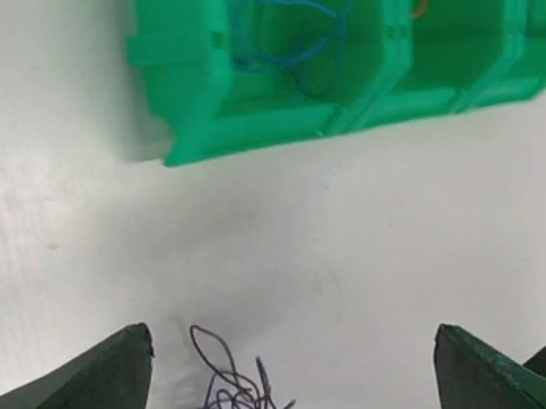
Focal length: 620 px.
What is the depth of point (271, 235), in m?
0.390
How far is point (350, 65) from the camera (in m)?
0.343
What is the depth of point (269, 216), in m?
0.387
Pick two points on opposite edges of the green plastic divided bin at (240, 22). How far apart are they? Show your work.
Real size ≈ 14.1 cm
Opposite edges: (137, 22), (408, 22)
Size in pixels = 408 - 137 = 271 px
